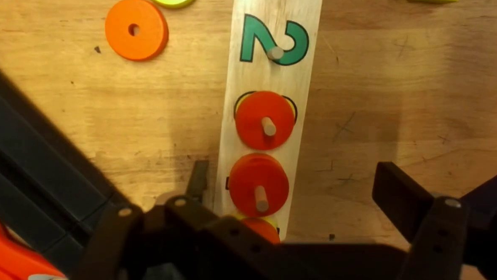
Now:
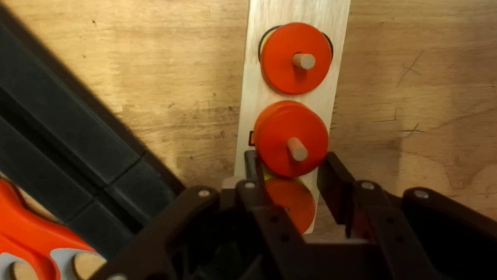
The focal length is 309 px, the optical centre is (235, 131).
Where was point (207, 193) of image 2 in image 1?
on the gripper
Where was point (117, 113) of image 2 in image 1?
[91, 158]
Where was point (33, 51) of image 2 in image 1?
[19, 109]
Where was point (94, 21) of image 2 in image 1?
[72, 82]
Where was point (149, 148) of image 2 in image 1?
[118, 188]
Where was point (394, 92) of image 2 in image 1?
[330, 147]
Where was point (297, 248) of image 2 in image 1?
on the gripper
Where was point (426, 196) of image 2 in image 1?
on the gripper
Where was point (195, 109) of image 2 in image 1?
[158, 157]
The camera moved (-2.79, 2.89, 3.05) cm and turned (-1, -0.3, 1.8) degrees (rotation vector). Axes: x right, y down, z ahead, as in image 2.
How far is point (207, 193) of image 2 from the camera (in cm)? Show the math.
In image 1: it moves with the camera, so can't triangulate
Estimated depth ≈ 11.9 cm
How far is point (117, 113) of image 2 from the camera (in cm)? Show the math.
In image 1: (91, 158)
Lens distortion: small
With the camera's turn undone = (91, 158) rotated by (1, 0.3, -1.8) degrees = (94, 157)
Disparity in y = 157 − 113 = 44 px
Pixels from centre = 157 − 131 = 26 px
Depth = (focal length × move down − pixels from centre × move ahead) / disparity = (309 × 2.89 − 26 × 3.05) / 44 = (893.01 − 79.3) / 44 = 813.71 / 44 = 18.5 cm
